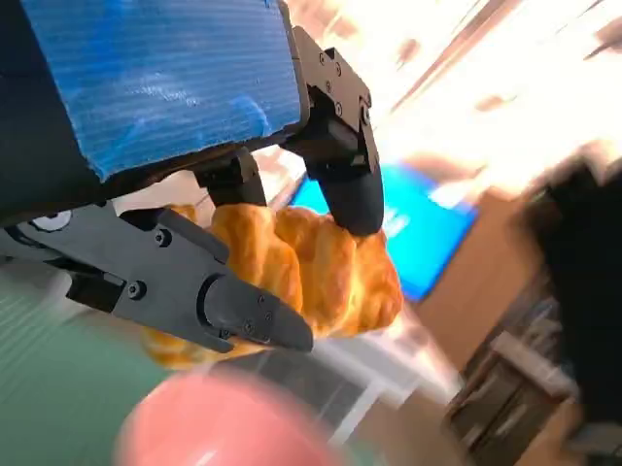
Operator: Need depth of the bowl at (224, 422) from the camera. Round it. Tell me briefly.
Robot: Depth: 0.3 metres.
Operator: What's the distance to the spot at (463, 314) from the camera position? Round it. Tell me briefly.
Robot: It's roughly 3.3 metres from the lens.
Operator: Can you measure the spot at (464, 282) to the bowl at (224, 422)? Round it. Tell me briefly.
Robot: Somewhere around 3.3 metres.
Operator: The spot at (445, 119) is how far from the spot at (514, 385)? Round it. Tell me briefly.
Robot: About 2.2 metres apart.
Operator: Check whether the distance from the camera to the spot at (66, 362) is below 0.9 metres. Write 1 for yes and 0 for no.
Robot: 1
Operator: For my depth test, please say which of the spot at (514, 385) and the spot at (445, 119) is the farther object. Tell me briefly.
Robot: Probably the spot at (445, 119).
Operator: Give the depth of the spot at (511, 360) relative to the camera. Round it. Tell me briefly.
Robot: About 2.8 metres.
